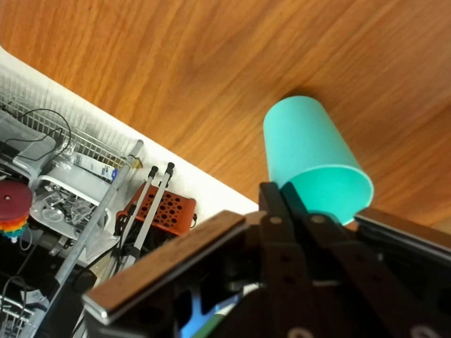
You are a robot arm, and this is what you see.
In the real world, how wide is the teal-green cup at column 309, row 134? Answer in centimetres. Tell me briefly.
4.0 centimetres wide.

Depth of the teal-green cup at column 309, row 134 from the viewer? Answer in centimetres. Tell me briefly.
It's roughly 17.0 centimetres from the lens.

